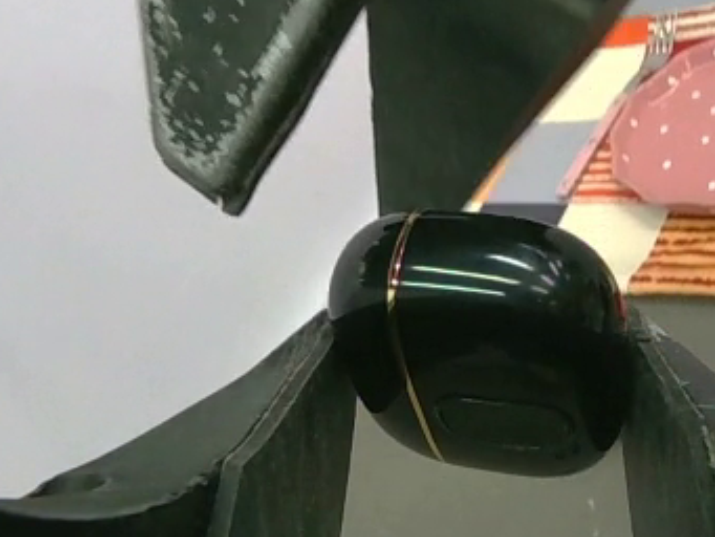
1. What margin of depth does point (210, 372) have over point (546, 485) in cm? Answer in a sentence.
Point (210, 372) is farther from the camera than point (546, 485) by 23.7 centimeters.
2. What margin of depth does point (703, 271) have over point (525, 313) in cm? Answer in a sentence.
Point (703, 271) is farther from the camera than point (525, 313) by 40.3 centimeters.
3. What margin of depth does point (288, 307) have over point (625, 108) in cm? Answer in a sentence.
Point (288, 307) is farther from the camera than point (625, 108) by 12.7 centimeters.
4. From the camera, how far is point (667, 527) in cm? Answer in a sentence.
Seen from the camera, point (667, 527) lies at a depth of 10.3 centimeters.
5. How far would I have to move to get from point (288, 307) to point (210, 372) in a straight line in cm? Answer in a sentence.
Point (210, 372) lies at a distance from point (288, 307) of about 9.2 centimeters.
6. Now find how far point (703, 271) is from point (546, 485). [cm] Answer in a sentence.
The direct distance between point (546, 485) and point (703, 271) works out to 17.1 centimeters.
